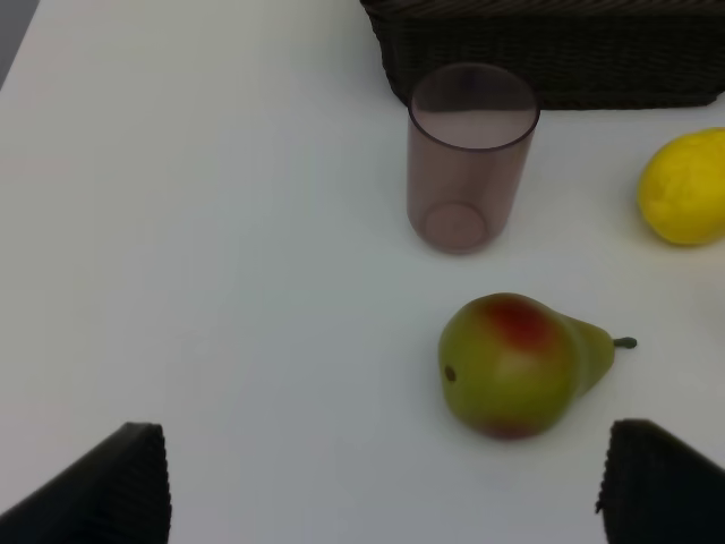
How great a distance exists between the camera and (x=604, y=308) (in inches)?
14.03

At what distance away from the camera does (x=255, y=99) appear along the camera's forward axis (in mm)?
438

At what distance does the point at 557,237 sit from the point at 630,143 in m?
0.089

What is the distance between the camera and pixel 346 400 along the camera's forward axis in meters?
0.327

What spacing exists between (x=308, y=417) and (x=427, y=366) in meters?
0.063

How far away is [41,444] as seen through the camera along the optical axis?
315 mm

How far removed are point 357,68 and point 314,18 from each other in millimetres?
59

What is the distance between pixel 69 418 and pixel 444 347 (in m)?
0.176

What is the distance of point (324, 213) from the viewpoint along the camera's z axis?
15.30 inches

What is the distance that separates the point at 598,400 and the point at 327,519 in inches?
5.43

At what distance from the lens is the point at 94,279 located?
14.31 inches

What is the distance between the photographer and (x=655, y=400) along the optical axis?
0.329 metres

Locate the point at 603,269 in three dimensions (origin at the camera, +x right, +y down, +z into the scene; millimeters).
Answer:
(129, 1, 370)

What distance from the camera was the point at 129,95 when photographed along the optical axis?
438 mm

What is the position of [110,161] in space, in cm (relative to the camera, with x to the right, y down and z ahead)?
(-14.8, -6.3, 40.8)

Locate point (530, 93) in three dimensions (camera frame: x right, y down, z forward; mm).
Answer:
(78, -80, 318)

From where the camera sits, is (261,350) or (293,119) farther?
(293,119)

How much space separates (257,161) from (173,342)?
12.4 cm

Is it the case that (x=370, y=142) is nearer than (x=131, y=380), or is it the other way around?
(x=131, y=380)

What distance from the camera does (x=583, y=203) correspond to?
15.52 inches
